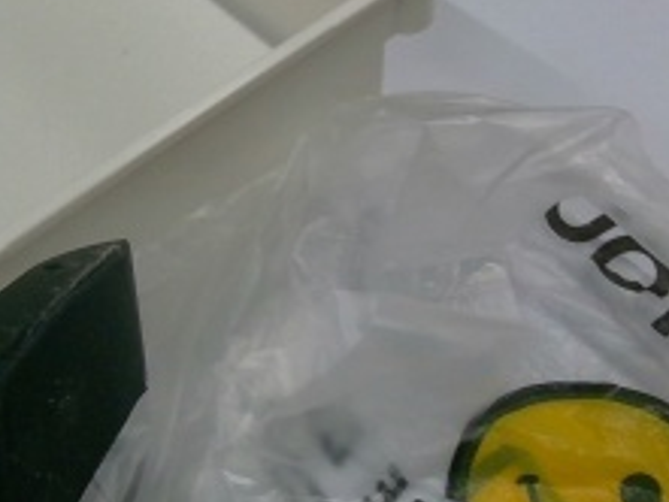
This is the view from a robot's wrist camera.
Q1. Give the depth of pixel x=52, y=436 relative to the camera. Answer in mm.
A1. Somewhere near 75 millimeters.

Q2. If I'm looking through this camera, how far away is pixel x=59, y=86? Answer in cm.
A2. It's about 29.8 centimeters away.

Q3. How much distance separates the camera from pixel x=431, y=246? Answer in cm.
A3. The depth is 21.1 centimeters.

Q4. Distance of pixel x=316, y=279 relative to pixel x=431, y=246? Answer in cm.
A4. They're about 3.9 centimeters apart.

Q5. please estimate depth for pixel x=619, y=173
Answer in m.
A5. About 0.159 meters.

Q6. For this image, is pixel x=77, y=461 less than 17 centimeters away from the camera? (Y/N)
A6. Y.

